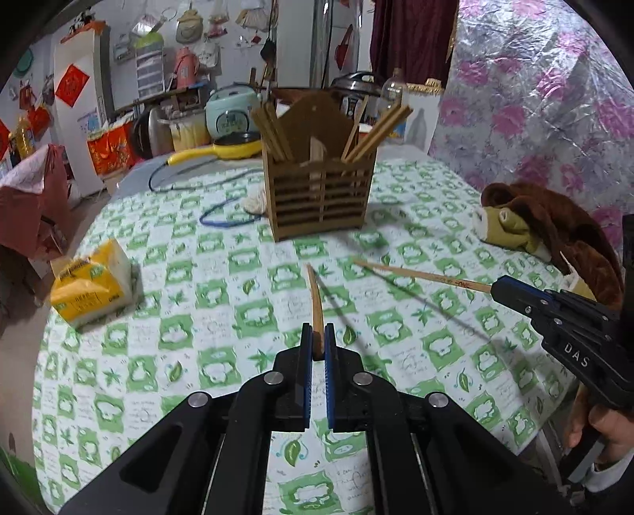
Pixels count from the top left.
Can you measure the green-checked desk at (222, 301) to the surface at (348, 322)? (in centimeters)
14.7 cm
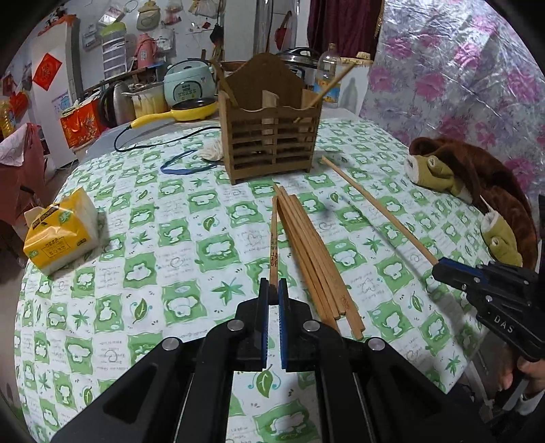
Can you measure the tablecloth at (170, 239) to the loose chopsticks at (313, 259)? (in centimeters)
17.2 cm
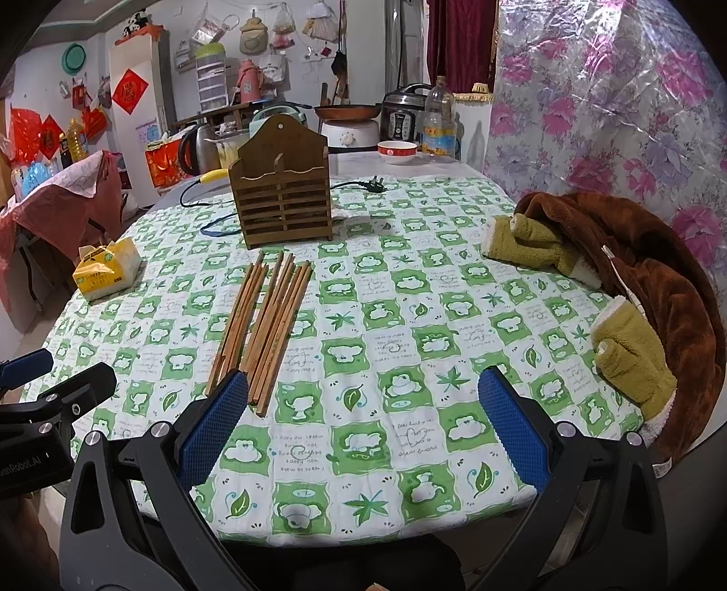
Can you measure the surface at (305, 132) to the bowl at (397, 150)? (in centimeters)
44.0 cm
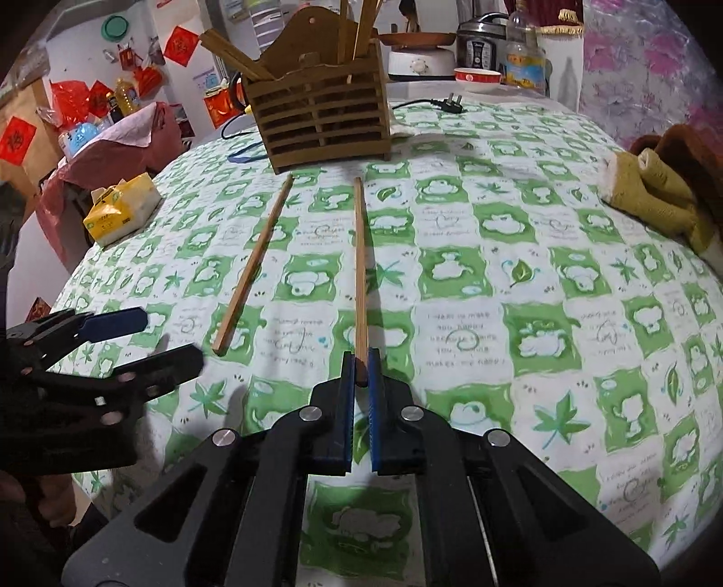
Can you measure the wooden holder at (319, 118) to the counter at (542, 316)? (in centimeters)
27.3 cm
